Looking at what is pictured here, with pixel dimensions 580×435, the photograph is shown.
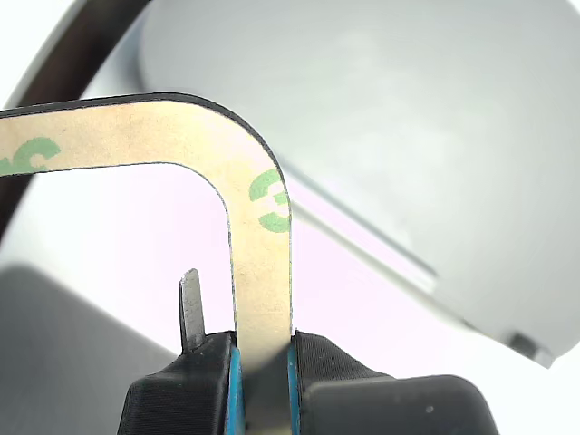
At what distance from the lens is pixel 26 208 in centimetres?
24.3

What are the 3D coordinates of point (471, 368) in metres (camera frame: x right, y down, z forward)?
(0.090, 0.072, 0.312)

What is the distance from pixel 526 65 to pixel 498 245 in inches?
3.06

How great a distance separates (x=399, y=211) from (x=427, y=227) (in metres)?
0.01

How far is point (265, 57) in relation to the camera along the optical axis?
216mm

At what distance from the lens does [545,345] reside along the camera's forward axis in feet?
0.86

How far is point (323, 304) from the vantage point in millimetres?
282

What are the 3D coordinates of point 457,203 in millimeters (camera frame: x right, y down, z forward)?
(63, -11, 243)

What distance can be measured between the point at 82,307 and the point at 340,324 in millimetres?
118

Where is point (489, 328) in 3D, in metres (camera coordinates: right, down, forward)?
(0.082, 0.042, 0.256)

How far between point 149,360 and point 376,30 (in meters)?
0.17

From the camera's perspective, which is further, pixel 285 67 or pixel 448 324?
pixel 448 324

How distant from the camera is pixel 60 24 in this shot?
0.23m

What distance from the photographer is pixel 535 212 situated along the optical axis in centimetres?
25.2

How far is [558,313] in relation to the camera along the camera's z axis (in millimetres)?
263

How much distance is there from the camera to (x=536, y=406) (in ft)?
1.08

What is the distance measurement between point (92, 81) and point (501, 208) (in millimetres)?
178

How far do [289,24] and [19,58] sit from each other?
0.381 ft

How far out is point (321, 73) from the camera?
0.22 metres
